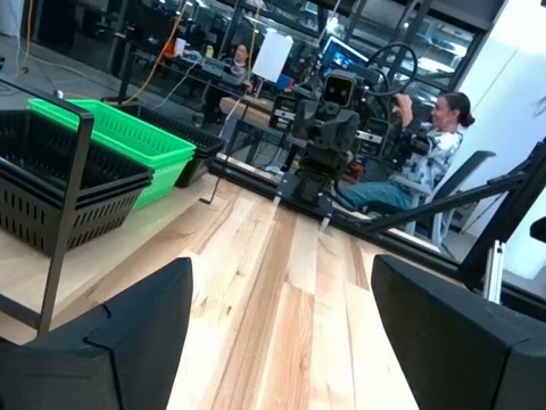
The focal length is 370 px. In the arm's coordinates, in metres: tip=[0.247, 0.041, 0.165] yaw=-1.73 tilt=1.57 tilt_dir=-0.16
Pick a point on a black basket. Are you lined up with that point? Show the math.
Black basket: pixel (8, 203)
Where the gripper would land if lowered straight down: below the picture
Error right in the picture ≈ -0.163 m
Error up in the picture ≈ 0.159 m
Picture right, in the arm's axes = (cos(yaw), sin(yaw)) = (cos(-1.73), sin(-1.73)) = (-0.159, -0.987)
Picture up, in the arm's axes = (-sin(yaw), cos(yaw)) = (0.987, -0.159)
Move = error right · picture right + error up · picture up = -0.163 · (-0.159, -0.987) + 0.159 · (0.987, -0.159) = (0.183, 0.136) m
Target = tip + move = (0.247, 0.041) + (0.183, 0.136) = (0.430, 0.177) m
Length of the move = √(0.183² + 0.136²) = 0.228 m
Lined up (within 0.02 m)? 0.228 ≥ 0.02, so no
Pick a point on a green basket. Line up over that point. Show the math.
Green basket: pixel (145, 144)
Where the gripper would land if lowered straight down: below the picture
Error right in the picture ≈ -0.124 m
Error up in the picture ≈ 0.372 m
Picture right, in the arm's axes = (cos(yaw), sin(yaw)) = (cos(-1.73), sin(-1.73)) = (-0.159, -0.987)
Picture up, in the arm's axes = (-sin(yaw), cos(yaw)) = (0.987, -0.159)
Move = error right · picture right + error up · picture up = -0.124 · (-0.159, -0.987) + 0.372 · (0.987, -0.159) = (0.387, 0.063) m
Target = tip + move = (0.247, 0.041) + (0.387, 0.063) = (0.634, 0.104) m
Length of the move = √(0.387² + 0.063²) = 0.392 m
Lined up before moving (within 0.02 m)? 0.392 ≥ 0.02, so no
